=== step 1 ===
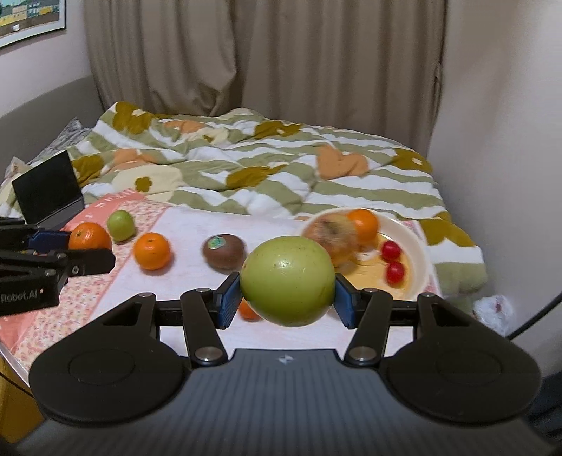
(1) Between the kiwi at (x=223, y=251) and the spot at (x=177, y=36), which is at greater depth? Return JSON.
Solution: {"value": "spot at (x=177, y=36)"}
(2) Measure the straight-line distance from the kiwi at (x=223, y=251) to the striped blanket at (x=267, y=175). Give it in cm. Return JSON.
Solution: {"value_cm": 54}
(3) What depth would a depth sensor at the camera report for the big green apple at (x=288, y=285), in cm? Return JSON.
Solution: {"value_cm": 11}
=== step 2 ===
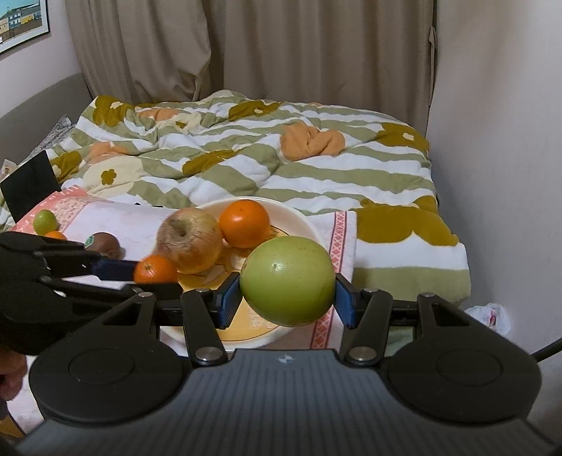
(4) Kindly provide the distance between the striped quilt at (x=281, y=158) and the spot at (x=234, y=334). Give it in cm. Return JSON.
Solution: {"value_cm": 64}
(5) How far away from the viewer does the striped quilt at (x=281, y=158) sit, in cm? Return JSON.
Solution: {"value_cm": 80}
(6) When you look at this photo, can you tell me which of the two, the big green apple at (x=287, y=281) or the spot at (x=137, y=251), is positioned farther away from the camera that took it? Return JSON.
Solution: {"value": "spot at (x=137, y=251)"}
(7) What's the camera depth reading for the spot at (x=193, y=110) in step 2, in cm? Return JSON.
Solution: {"value_cm": 114}
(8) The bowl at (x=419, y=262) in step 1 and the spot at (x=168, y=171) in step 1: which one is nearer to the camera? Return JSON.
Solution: {"value": "bowl at (x=419, y=262) in step 1"}
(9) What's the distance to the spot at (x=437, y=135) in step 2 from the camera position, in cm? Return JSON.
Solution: {"value_cm": 96}
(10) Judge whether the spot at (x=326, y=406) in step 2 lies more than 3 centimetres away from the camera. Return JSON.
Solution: {"value": true}
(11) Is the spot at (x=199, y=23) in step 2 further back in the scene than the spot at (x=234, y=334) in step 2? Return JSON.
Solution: {"value": true}
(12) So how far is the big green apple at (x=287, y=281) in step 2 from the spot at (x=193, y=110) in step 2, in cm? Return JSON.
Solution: {"value_cm": 124}
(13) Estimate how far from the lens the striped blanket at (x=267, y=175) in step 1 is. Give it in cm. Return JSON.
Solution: {"value_cm": 85}
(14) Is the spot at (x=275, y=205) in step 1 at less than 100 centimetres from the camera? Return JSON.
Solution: {"value": true}
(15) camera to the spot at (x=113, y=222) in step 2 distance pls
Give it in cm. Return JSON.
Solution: {"value_cm": 36}
